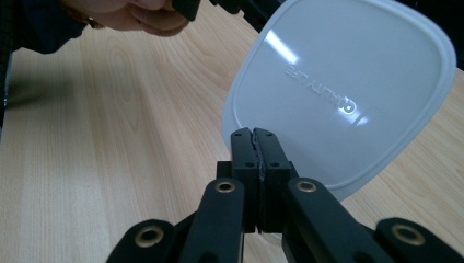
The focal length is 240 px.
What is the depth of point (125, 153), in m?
0.239
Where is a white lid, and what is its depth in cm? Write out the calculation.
Pixel: (344, 80)
Opposite edges: (254, 46), (423, 127)
Size in pixels = √((423 − 254)² + (127 − 46)²) = 187 px
Real size ≈ 7.7 cm
Distance = focal length × real size ÷ size in pixels = 240 × 7.7 ÷ 187 = 9.9 cm
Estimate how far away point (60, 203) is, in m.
0.204
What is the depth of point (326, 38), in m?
0.094
